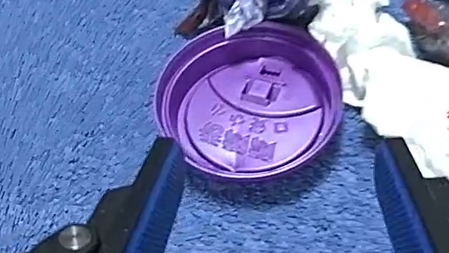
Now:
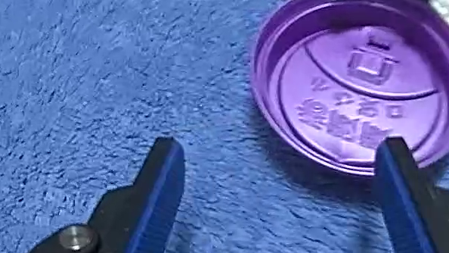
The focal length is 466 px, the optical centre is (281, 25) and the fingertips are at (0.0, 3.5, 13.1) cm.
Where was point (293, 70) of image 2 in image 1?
[197, 100]
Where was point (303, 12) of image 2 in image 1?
[202, 52]
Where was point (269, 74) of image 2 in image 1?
[176, 105]
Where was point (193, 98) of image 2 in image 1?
[119, 128]
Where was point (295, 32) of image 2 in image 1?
[199, 69]
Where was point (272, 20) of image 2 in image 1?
[173, 62]
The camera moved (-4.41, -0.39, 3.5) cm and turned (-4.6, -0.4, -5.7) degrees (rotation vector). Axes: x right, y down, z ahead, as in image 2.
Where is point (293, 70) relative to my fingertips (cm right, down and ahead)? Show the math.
Match in image 1: (197, 100)
Lens distortion: small
Without the rotation = (197, 100) rotated by (4.6, 0.4, 5.7) degrees = (196, 54)
Parallax in x = 196 - 293 = -97 px
Pixels from centre = 196 - 281 = -85 px
Depth = (focal length * move right - pixels from centre * move ahead) / parallax = (466 * (-4.41) - (-85) * 3.5) / (-97) = (-2055.06 - (-297.5)) / (-97) = -1757.56 / (-97) = 18.1 cm
Right of the camera = (x - centre x) * depth / focal length = (293 - 281) * 18.1 / 466 = 0.5 cm
Down from the camera = (y - centre y) * depth / focal length = (70 - 25) * 18.1 / 466 = 1.7 cm
From the fingertips = (right, down, depth) - fingertips = (0.5, 1.7, 18.1) - (0.0, 3.5, 13.1) = (0.5, -1.8, 5.0) cm
Between the fingers? no
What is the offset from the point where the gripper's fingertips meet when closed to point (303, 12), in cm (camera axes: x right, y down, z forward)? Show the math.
Match in image 1: (202, 52)
Lens distortion: small
Without the rotation = (202, 52) rotated by (4.6, 0.4, 5.7) degrees = (205, 7)
Parallax in x = 205 - 303 = -98 px
Pixels from centre = 205 - 281 = -76 px
Depth = (focal length * move right - pixels from centre * move ahead) / parallax = (466 * (-4.41) - (-76) * 3.5) / (-98) = (-2055.06 - (-266)) / (-98) = -1789.06 / (-98) = 18.3 cm
Right of the camera = (x - centre x) * depth / focal length = (303 - 281) * 18.3 / 466 = 0.9 cm
Down from the camera = (y - centre y) * depth / focal length = (12 - 25) * 18.3 / 466 = -0.5 cm
From the fingertips = (right, down, depth) - fingertips = (0.9, -0.5, 18.3) - (0.0, 3.5, 13.1) = (0.9, -4.0, 5.2) cm
Between the fingers? no
